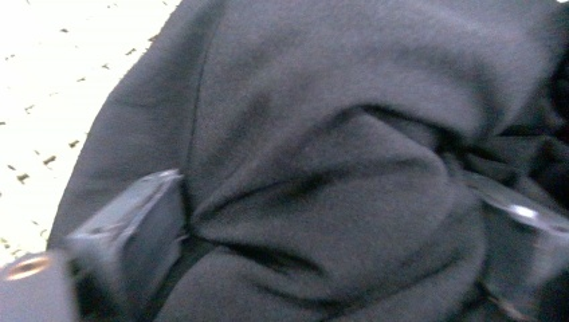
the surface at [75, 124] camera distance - 11 centimeters
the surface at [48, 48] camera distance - 11 centimeters
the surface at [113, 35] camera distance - 12 centimeters
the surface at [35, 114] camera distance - 11 centimeters
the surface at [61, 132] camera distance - 11 centimeters
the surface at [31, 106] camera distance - 11 centimeters
